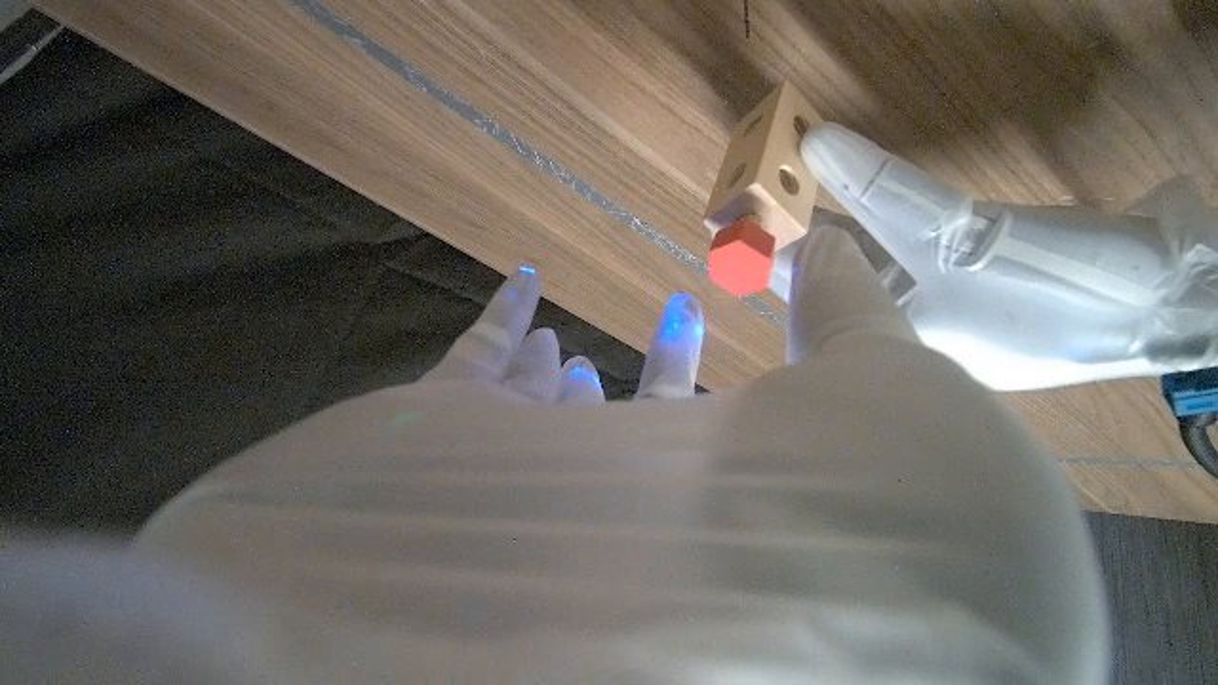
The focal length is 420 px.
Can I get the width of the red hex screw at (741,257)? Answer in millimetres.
Close to 22 millimetres.
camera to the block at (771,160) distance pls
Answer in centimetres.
Approximately 14.8 centimetres.
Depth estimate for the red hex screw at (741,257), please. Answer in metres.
The red hex screw at (741,257) sits about 0.149 metres away.
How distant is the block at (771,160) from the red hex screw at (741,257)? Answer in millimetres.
They're about 33 millimetres apart.
